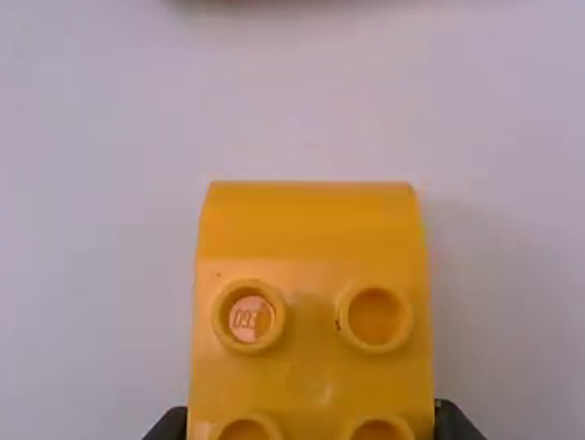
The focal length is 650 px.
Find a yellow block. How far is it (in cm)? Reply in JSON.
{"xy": [311, 397], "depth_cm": 8.1}
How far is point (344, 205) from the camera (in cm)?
9.3
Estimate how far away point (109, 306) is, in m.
0.115
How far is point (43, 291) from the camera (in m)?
0.117
